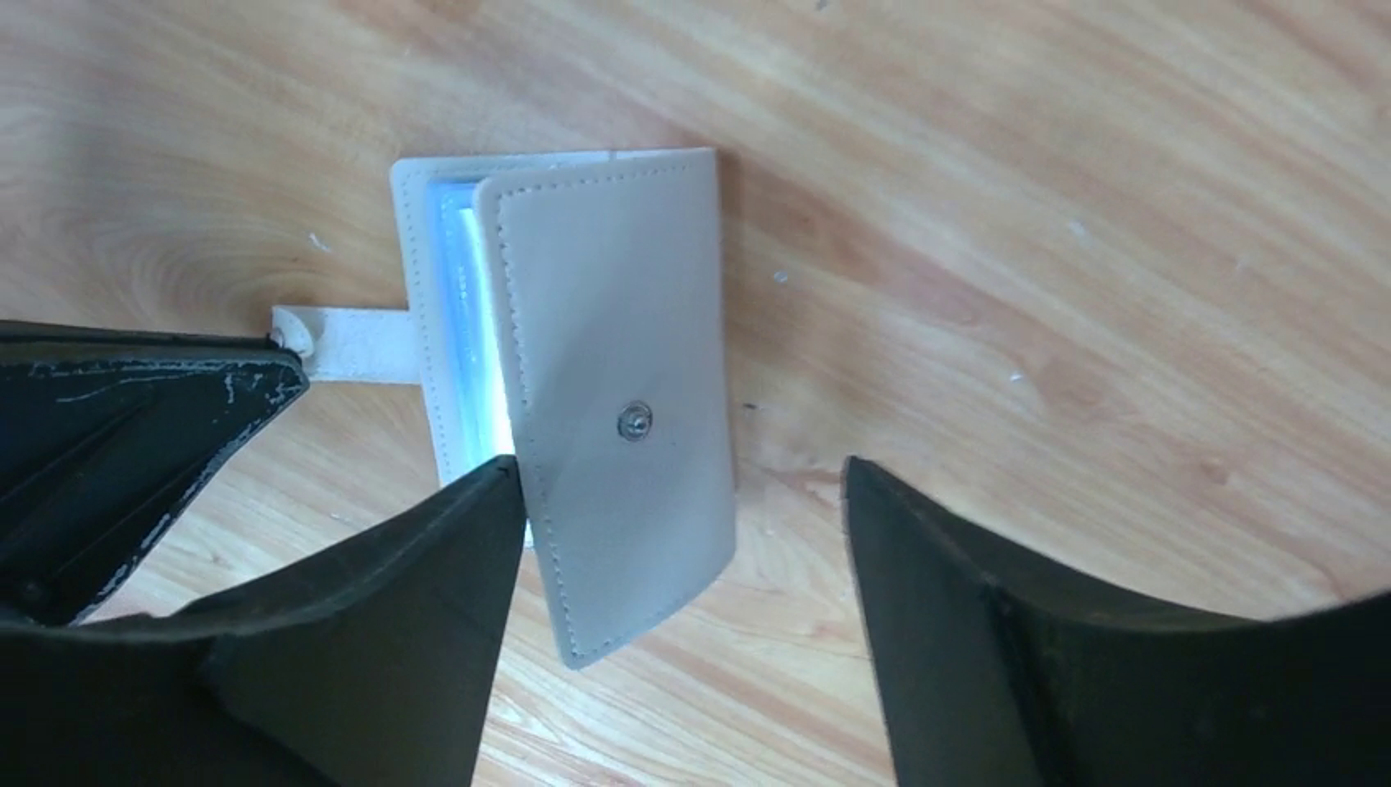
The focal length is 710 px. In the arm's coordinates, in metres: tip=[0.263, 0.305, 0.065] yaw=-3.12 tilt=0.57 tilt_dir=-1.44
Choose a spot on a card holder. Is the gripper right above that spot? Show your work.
Card holder: at (558, 245)
Where the gripper would land: (666, 452)
Offset right in the image ≈ -0.017 m
Offset up in the image ≈ 0.048 m
Image right, in the arm's axes = (cos(yaw), sin(yaw)) = (cos(-3.12), sin(-3.12)) = (-1.000, -0.022)
Image up, in the arm's axes = (-sin(yaw), cos(yaw)) = (0.022, -1.000)
Move = offset right × image right + offset up × image up = -0.017 × (-1.000, -0.022) + 0.048 × (0.022, -1.000) = (0.018, -0.048) m
Target = tip + move = (0.263, 0.305) + (0.018, -0.048) = (0.281, 0.257) m
Length of the move = √(0.018² + (-0.048)²) = 0.051 m
Lined up (within 0.02 m)? 0.051 ≥ 0.02, so no
